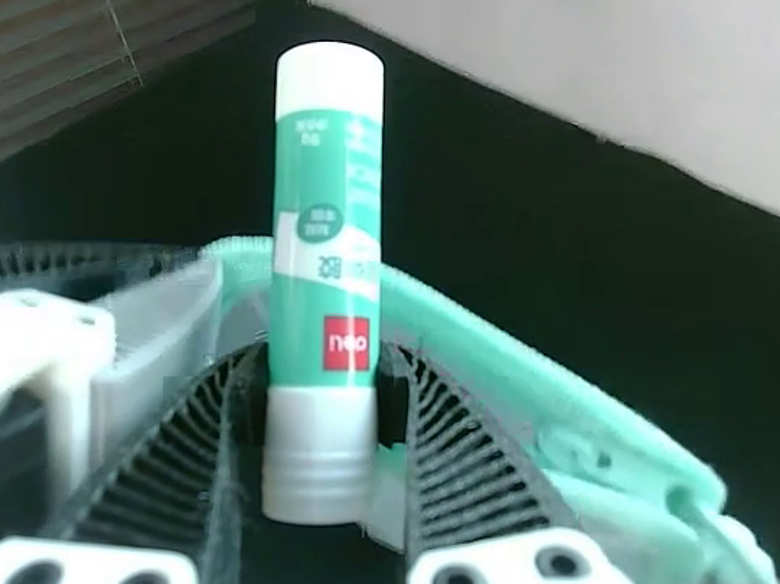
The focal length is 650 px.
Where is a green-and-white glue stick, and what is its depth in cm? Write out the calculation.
Pixel: (323, 332)
Opposite edges: (317, 524), (334, 42)
Span in pixels = sqrt((334 - 317)^2 + (524 - 42)^2) = 482 px
Physical span: about 9.2 cm
Depth = focal length * physical span / span in pixels = 650 * 9.2 / 482 = 12.4 cm
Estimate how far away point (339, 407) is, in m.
0.123
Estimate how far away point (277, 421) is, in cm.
12.3
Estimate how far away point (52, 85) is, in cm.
56.1
